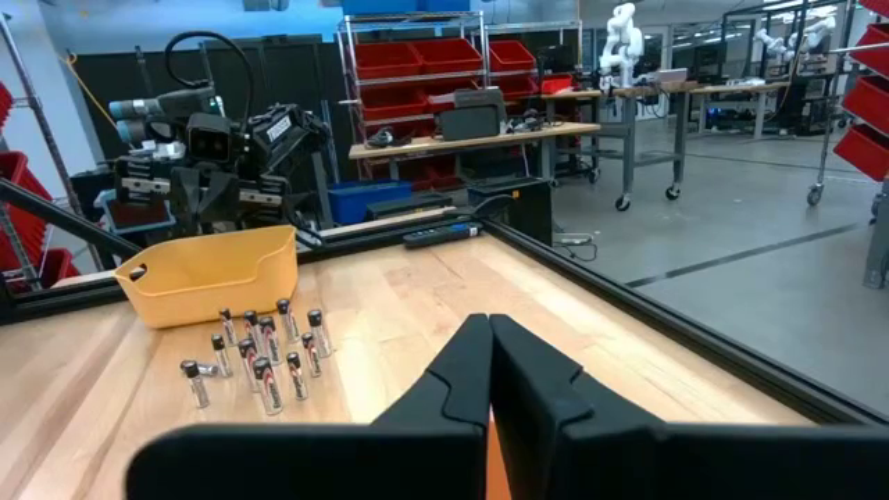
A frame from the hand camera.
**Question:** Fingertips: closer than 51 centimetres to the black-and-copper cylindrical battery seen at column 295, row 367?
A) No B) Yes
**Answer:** B

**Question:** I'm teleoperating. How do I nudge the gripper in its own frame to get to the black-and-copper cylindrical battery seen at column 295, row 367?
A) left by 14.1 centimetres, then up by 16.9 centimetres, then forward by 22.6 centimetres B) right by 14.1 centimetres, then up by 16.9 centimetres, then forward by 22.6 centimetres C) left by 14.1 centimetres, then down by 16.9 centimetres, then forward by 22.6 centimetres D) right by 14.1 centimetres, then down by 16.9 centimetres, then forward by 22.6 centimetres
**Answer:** C

